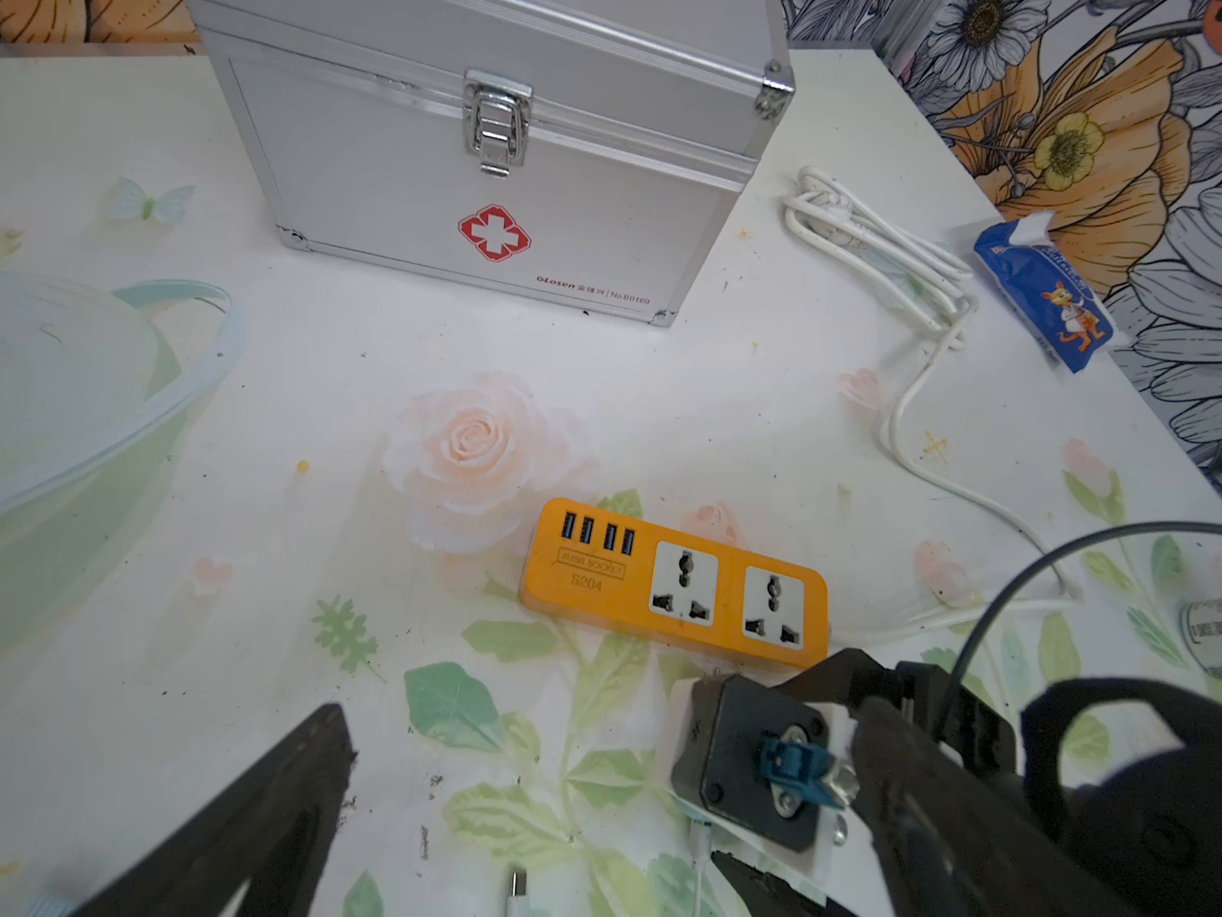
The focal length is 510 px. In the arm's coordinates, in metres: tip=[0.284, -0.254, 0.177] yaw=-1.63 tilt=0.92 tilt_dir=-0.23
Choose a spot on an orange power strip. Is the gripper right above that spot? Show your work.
Orange power strip: at (626, 575)
Spot straight below the gripper: (530, 712)
Error right in the picture ≈ 0.042 m
Error up in the picture ≈ 0.058 m
Picture right, in the arm's axes = (cos(yaw), sin(yaw)) = (cos(-1.63), sin(-1.63)) = (-0.059, -0.998)
Picture up, in the arm's axes = (-sin(yaw), cos(yaw)) = (0.998, -0.059)
Move = error right * picture right + error up * picture up = 0.042 * (-0.059, -0.998) + 0.058 * (0.998, -0.059) = (0.055, -0.045) m
New position = tip + move = (0.284, -0.254) + (0.055, -0.045) = (0.339, -0.299) m
Distance to move = sqrt(0.055^2 + (-0.045)^2) = 0.071 m
Lined up (within 0.02 m)? 0.071 >= 0.02, so no
